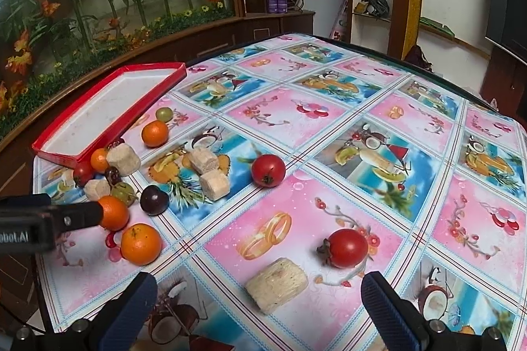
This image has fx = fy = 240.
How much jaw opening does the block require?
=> 3.6 centimeters
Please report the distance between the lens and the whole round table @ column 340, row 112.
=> 30.1 centimeters
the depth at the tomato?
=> 15.5 centimeters
